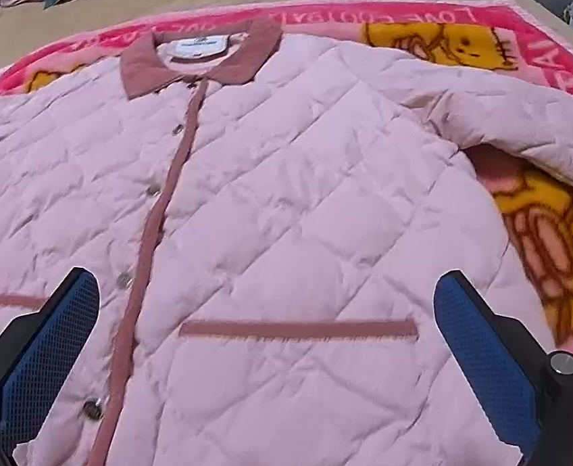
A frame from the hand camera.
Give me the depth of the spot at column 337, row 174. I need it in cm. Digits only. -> 32.8
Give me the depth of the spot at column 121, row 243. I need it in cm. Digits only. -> 29.7
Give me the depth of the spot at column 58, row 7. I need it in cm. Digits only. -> 103.3
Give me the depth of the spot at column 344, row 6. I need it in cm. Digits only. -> 65.4
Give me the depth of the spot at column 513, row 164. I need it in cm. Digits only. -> 33.5
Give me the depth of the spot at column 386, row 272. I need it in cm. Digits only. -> 25.7
